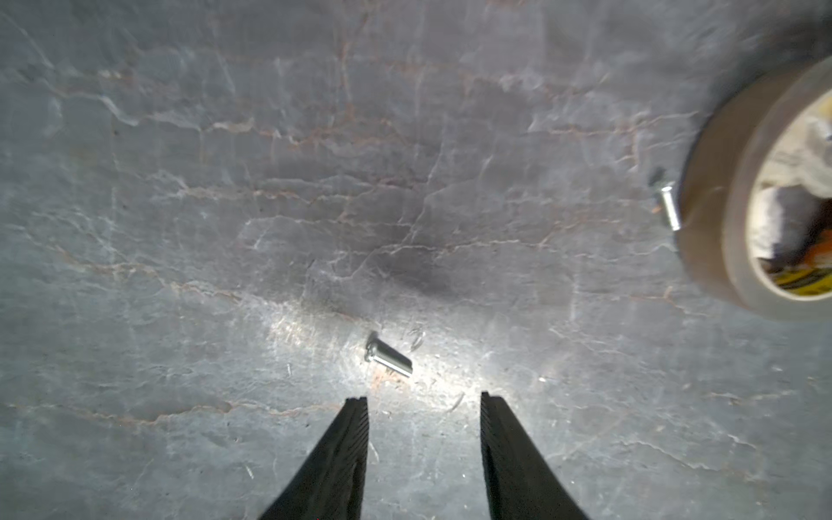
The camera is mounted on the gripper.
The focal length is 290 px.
how far left right up down to get on the tape roll
Use millimeters. Just the number. Positive means right and down.
Answer:
+121, -77
Ignoring left-right and up-down, how far ahead of the fingers along the approach axis is the tape roll? Use millimeters. Just the number.
Answer:
53
